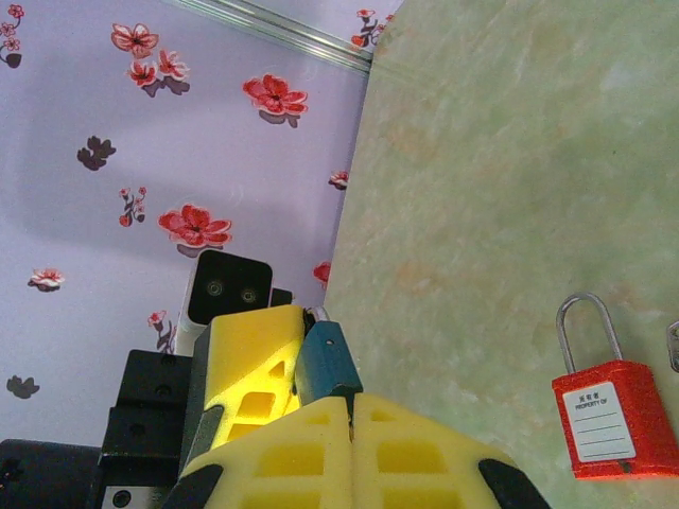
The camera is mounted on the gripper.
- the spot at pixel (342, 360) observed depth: 10 centimeters
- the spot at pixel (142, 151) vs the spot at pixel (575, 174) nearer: the spot at pixel (575, 174)
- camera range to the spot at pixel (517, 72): 32 centimeters
